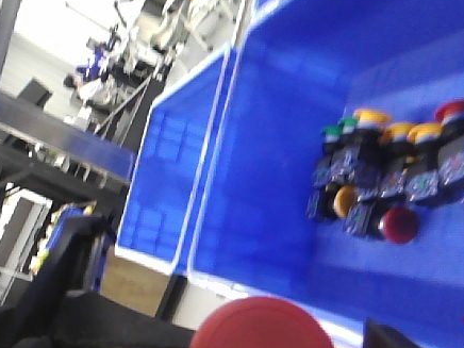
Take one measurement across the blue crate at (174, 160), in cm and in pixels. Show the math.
True span ≈ 31.7 cm
Edge pixels: (149, 266), (195, 69)
Span in pixels = sqrt((195 - 149)^2 + (266 - 69)^2) = 202 px
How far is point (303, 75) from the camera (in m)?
0.665
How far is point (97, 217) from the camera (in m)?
0.230
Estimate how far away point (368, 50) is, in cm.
61.1
